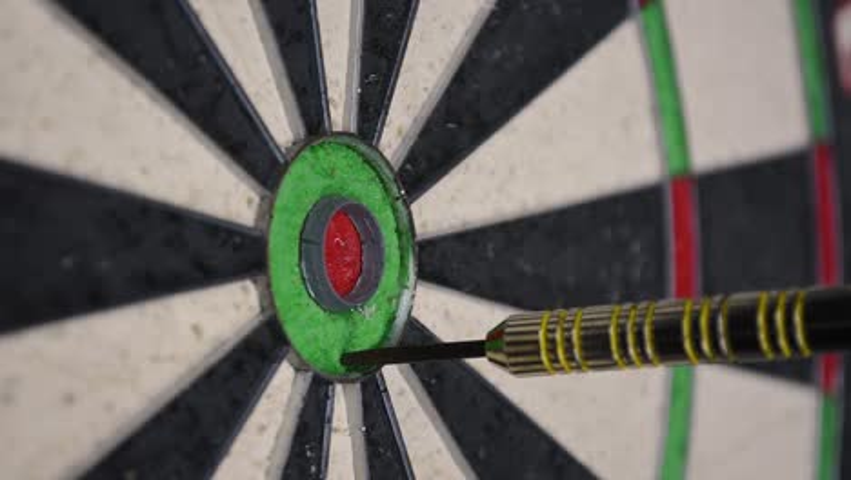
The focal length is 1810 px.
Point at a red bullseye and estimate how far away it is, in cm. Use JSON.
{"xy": [342, 253], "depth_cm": 24.2}
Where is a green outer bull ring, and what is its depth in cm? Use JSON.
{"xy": [286, 253], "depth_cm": 23.3}
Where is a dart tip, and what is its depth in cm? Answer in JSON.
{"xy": [413, 353], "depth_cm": 23.4}
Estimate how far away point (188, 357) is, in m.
0.221
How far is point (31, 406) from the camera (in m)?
0.205
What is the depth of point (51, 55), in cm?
20.9
